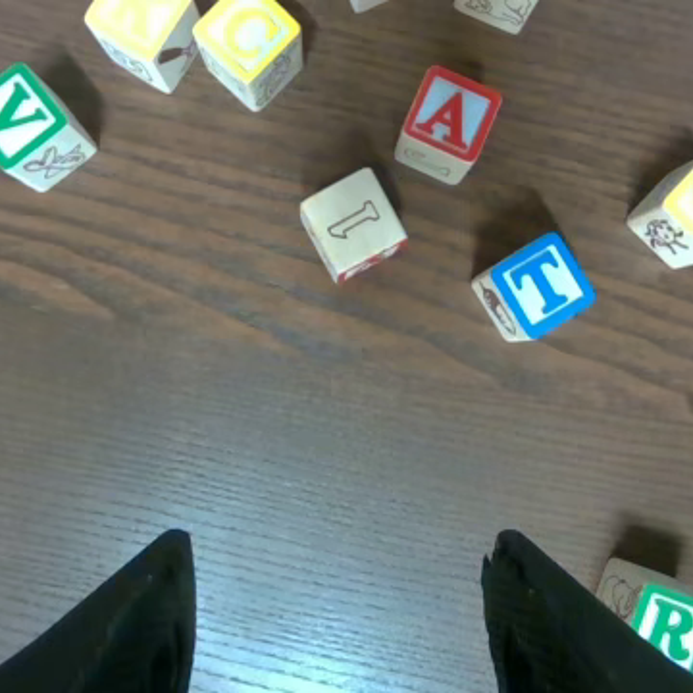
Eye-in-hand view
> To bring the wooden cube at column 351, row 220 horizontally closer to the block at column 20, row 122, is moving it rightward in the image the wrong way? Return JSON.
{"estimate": "yes"}
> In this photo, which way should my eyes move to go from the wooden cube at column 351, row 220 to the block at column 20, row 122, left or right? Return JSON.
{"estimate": "left"}
